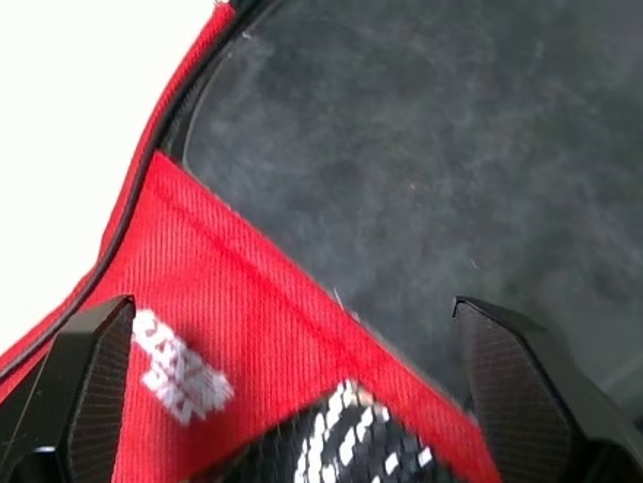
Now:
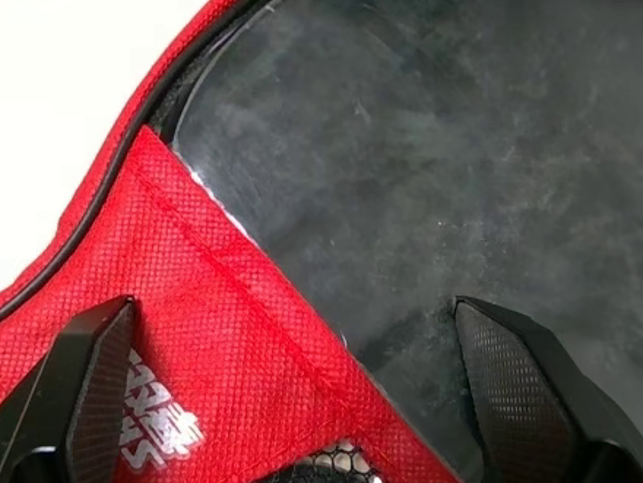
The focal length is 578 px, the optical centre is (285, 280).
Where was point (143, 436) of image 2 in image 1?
[186, 397]
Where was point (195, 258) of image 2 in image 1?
[208, 248]
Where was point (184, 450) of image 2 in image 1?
[220, 404]
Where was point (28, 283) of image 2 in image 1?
[82, 289]
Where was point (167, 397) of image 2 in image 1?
[199, 363]
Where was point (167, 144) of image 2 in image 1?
[176, 163]
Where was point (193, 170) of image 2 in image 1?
[199, 179]
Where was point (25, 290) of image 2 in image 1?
[80, 295]
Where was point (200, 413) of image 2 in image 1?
[229, 373]
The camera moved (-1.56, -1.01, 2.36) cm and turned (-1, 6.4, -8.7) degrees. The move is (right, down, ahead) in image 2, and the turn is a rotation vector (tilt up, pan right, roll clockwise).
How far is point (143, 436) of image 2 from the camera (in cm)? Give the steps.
Same point in image 1: (186, 397)
Lens distortion: small
With the camera's turn undone = (186, 397) rotated by (1, -6.4, 8.7) degrees = (102, 368)
Disparity in y = 368 - 436 = -68 px
Pixels from centre = 368 - 280 = 88 px
Depth = (focal length * move down - pixels from centre * move ahead) / disparity = (578 * (-1.01) - 88 * 2.36) / (-68) = (-583.78 - 207.68) / (-68) = -791.46 / (-68) = 11.6 cm
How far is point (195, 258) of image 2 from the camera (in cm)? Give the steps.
Same point in image 1: (208, 248)
Lens distortion: small
With the camera's turn undone = (208, 248) rotated by (1, -6.4, 8.7) degrees = (148, 221)
Disparity in x = 148 - 195 = -47 px
Pixels from centre = 148 - 285 = -137 px
Depth = (focal length * move right - pixels from centre * move ahead) / disparity = (578 * (-1.56) - (-137) * 2.36) / (-47) = (-901.68 - (-323.32)) / (-47) = -578.36 / (-47) = 12.3 cm
